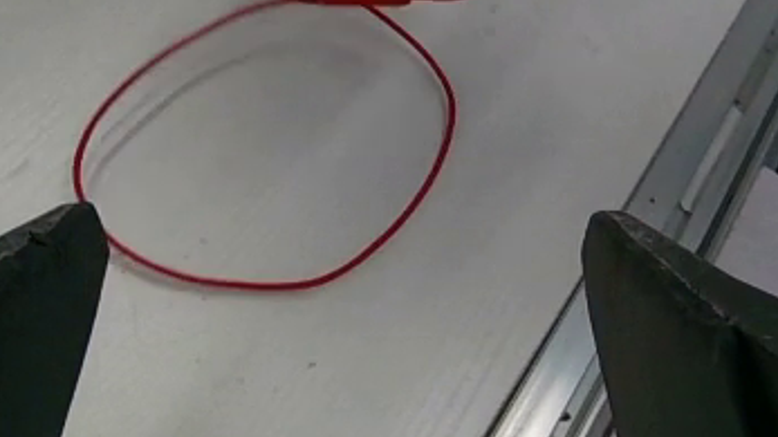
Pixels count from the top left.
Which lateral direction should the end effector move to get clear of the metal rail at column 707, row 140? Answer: left
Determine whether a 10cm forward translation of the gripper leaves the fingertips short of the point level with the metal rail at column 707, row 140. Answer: yes
